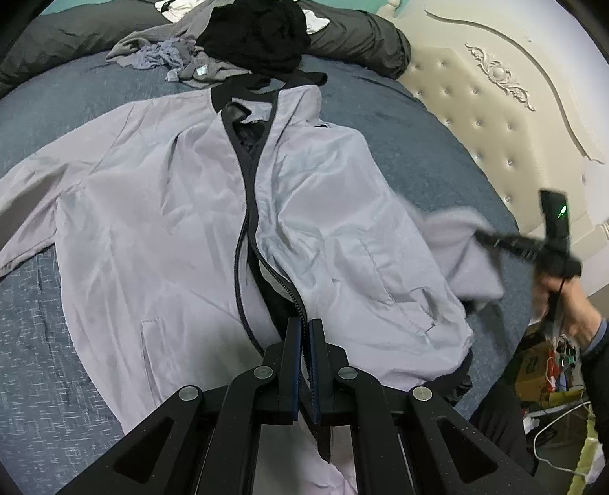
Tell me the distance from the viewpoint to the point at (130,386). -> Close to 0.125 metres.
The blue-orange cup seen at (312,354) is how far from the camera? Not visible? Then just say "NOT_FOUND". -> NOT_FOUND
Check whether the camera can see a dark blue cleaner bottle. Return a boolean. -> False
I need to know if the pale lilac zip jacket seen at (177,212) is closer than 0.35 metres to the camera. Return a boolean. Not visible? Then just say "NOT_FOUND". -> True
